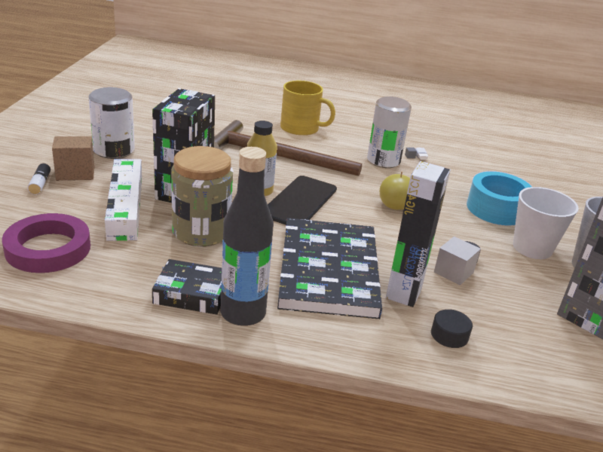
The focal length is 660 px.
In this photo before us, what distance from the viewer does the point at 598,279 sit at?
85.7 cm

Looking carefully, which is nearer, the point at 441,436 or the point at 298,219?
the point at 298,219

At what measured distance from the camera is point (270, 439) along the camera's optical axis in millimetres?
1854

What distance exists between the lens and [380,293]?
2.920ft

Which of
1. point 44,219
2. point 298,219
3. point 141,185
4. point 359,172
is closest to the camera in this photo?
point 44,219

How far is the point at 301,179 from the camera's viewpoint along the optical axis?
1165mm

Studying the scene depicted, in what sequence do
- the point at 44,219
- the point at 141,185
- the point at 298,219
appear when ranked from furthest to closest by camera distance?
the point at 141,185 > the point at 298,219 > the point at 44,219

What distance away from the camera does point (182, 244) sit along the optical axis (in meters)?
0.977

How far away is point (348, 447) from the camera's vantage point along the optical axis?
1.857 m

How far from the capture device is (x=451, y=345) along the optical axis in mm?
835

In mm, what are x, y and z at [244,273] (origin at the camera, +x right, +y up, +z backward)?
(-69, -57, -793)

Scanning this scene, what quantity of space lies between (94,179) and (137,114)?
0.282 metres

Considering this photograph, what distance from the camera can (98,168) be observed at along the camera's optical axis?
1147mm

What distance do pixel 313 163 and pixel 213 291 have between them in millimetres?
445

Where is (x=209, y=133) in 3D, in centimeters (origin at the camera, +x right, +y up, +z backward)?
(-15.1, 15.1, -107.2)

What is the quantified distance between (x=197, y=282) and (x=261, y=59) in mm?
997

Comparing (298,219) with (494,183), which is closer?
(298,219)

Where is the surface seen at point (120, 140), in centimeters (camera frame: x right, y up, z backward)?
(-32.1, 15.2, -116.4)

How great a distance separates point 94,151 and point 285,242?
43.8cm

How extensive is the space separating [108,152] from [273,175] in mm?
304

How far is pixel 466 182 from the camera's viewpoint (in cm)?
123.2

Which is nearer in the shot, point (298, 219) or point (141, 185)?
point (298, 219)

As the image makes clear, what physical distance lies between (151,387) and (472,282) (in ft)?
4.253
